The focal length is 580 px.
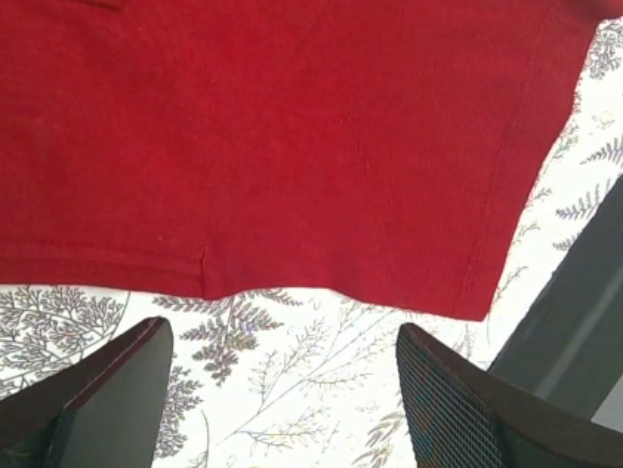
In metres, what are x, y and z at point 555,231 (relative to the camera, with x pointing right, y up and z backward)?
(0.137, 0.001, -0.331)

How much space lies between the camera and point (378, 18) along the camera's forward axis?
24.1 cm

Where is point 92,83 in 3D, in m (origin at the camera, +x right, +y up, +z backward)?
(-0.074, 0.051, -0.195)

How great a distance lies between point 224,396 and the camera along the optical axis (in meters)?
0.260

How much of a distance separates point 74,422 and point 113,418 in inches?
0.76

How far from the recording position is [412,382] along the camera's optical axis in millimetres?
130

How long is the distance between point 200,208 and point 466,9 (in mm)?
145

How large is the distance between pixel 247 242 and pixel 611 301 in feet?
0.851

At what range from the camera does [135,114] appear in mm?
204

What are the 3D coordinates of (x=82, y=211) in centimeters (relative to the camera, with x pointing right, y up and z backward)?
(-8.2, 0.8, -20.5)

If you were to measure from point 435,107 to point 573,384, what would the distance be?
22.8 centimetres

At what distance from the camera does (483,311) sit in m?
0.317

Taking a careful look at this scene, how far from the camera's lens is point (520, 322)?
0.340 m

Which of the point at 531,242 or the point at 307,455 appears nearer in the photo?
the point at 307,455

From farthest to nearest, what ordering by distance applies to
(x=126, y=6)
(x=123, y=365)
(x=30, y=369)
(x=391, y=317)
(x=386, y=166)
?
(x=391, y=317) > (x=386, y=166) > (x=30, y=369) > (x=126, y=6) > (x=123, y=365)

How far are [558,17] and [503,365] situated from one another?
0.625 feet

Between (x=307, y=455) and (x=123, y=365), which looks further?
(x=307, y=455)

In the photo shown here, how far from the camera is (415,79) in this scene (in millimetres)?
257

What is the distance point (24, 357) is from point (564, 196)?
28.1cm

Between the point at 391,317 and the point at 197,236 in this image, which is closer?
the point at 197,236

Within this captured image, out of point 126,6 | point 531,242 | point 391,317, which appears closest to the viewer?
point 126,6

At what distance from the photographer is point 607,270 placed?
36.3 centimetres

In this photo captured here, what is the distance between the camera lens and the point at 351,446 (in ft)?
1.006
